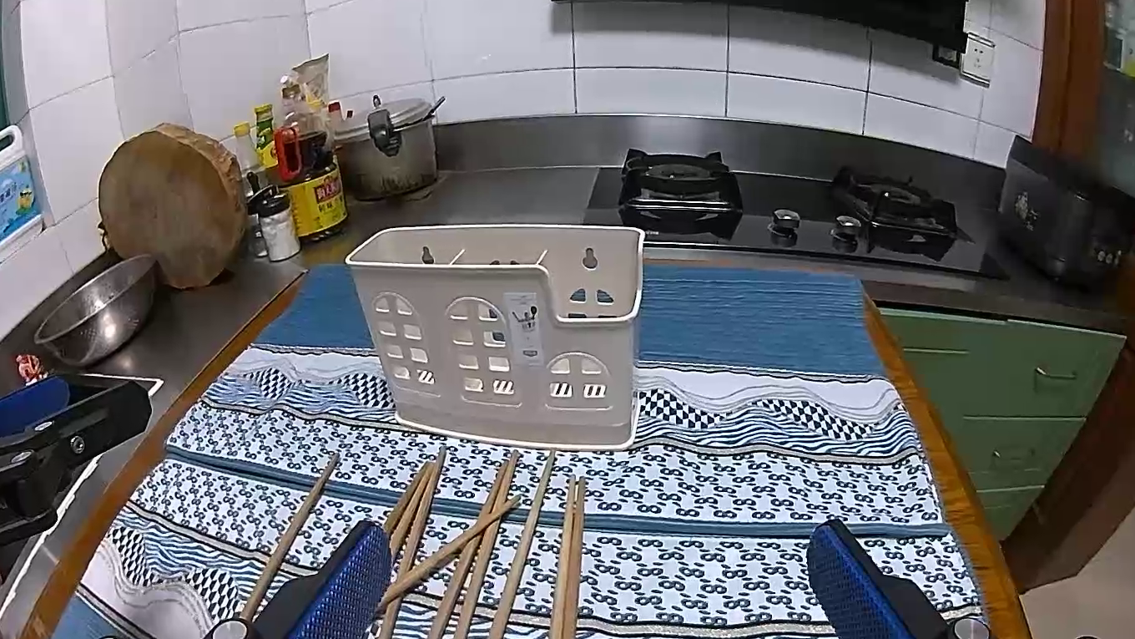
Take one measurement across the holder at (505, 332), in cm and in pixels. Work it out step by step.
True span ≈ 15.4 cm
Opposite edges: (494, 225), (494, 441)
Apparent span = 441 - 225 = 216 px
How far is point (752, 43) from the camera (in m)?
0.872
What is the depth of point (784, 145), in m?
0.980
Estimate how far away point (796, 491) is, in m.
0.319
